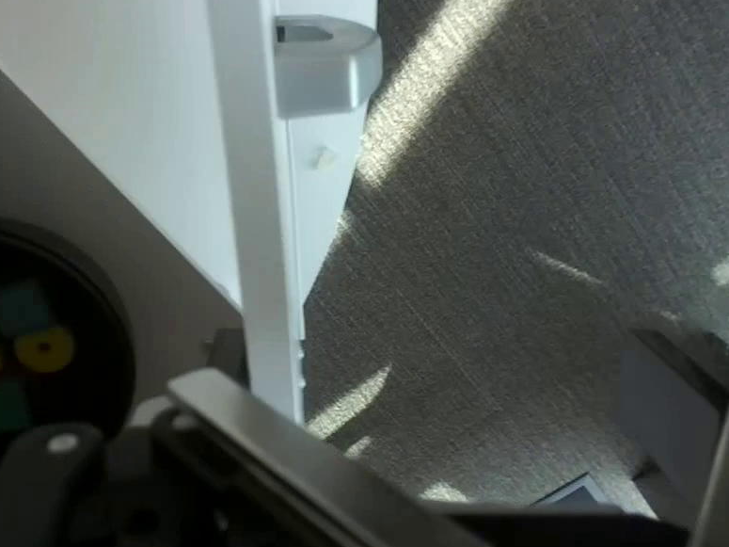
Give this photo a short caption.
Robot gripper view over sunlit carpet
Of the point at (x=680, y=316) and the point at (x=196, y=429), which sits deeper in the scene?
point at (x=680, y=316)
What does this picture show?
A tilted view past a gripper shows a white surface edge with a grey bracket, a dark round container holding colourful items, and a grey carpet with patches of sunlight.
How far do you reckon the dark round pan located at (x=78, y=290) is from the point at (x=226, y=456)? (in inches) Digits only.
12.7
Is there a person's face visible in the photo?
No, there isn't.
